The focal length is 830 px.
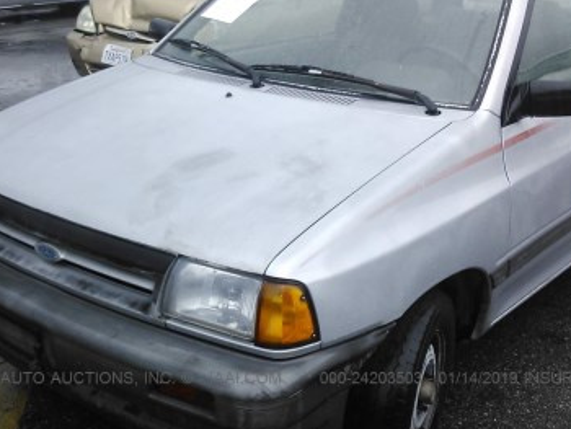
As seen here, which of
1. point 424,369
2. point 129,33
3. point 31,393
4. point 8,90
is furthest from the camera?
point 8,90

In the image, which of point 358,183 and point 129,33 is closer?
point 358,183

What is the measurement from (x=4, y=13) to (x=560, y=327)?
10524 mm

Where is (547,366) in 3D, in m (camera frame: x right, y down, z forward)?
(1.06, 0.61, 3.38)

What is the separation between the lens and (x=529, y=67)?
3.01 metres

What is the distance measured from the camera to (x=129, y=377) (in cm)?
221

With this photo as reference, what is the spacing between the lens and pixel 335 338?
2.18m

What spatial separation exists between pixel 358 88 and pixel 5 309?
53.6 inches

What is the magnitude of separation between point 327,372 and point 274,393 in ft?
0.56

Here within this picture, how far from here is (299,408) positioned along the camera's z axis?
2.13 m

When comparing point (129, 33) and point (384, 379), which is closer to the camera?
point (384, 379)

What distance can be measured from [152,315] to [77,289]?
0.90 ft

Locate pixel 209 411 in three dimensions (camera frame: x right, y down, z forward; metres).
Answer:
(-0.19, 0.49, 2.12)

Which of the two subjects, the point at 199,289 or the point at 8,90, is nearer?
the point at 199,289

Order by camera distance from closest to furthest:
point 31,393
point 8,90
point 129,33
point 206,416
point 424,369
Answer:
point 206,416 < point 424,369 < point 31,393 < point 129,33 < point 8,90

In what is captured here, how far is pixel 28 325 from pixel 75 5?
12.3 meters

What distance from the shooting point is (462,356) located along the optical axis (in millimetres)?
3458

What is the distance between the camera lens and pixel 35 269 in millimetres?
2458

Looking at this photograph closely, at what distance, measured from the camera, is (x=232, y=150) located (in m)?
2.54

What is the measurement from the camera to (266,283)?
6.86ft

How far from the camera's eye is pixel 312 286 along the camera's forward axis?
2.10m

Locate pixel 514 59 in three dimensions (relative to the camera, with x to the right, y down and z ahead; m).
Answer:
(0.81, -0.54, 2.89)

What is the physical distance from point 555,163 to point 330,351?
135 cm
